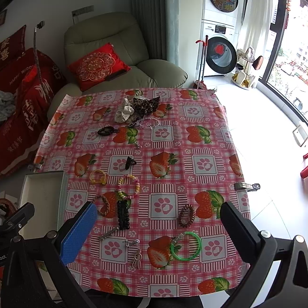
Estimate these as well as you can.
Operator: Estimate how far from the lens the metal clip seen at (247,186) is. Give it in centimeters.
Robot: Approximately 37.5 cm
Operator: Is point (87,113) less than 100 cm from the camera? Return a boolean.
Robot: True
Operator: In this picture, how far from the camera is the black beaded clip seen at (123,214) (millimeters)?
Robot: Approximately 343 mm
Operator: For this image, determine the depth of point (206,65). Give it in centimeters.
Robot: Approximately 159.8 cm
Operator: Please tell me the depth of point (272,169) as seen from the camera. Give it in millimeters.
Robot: Approximately 1020 mm
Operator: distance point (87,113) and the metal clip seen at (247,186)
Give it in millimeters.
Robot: Approximately 686 mm
